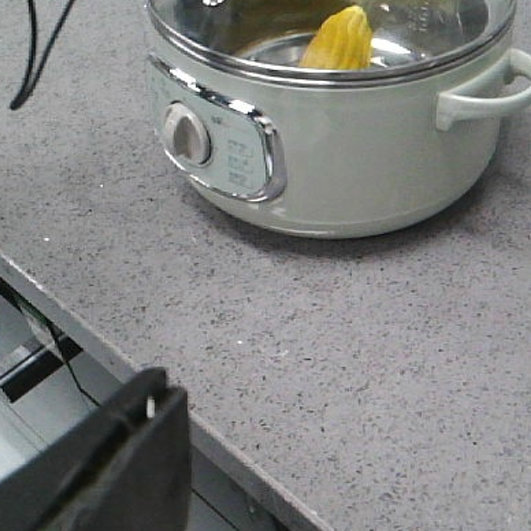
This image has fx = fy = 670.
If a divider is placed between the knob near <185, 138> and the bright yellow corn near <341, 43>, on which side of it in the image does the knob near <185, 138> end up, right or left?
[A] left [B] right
A

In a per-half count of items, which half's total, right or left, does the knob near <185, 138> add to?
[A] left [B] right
A

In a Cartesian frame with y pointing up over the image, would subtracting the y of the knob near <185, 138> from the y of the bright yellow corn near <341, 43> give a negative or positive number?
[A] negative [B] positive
B

